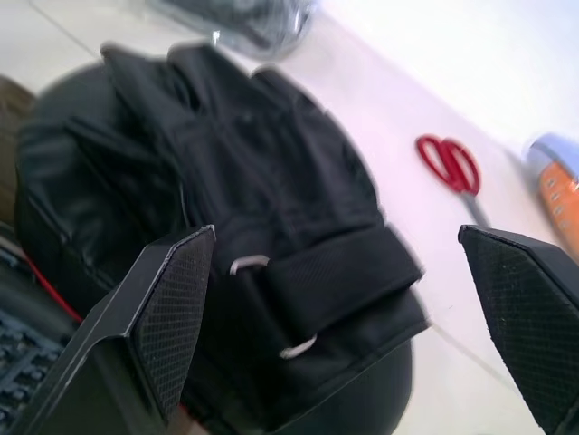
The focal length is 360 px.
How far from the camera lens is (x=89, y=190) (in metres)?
0.150

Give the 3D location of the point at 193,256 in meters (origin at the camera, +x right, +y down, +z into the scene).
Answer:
(-0.022, 0.009, 0.087)

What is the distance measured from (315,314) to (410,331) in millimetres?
54

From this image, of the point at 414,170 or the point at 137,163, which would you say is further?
the point at 414,170

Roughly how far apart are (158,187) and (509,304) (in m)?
0.127

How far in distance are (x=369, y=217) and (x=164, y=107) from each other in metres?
0.112

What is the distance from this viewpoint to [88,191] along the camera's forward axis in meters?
0.149

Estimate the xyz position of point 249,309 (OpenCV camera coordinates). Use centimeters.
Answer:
(-1.3, 3.2, 12.6)

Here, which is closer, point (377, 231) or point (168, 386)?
point (168, 386)

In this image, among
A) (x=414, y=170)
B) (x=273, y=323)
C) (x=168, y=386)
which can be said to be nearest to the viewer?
(x=168, y=386)

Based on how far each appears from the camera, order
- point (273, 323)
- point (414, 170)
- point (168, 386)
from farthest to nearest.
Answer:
point (414, 170) → point (273, 323) → point (168, 386)

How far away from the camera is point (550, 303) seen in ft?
0.215

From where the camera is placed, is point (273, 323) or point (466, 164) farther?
point (466, 164)

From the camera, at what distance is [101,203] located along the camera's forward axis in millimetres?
149

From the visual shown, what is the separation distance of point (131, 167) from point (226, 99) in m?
0.063

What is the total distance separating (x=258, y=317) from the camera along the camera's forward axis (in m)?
0.125

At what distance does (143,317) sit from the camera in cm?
6.0

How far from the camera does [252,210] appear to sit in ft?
0.488

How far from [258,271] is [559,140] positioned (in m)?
0.549

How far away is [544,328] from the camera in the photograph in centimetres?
6.7

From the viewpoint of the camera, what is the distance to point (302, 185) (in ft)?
0.577

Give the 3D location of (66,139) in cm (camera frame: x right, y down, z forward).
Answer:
(-9.7, -3.5, 15.7)

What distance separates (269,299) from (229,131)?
8.5cm
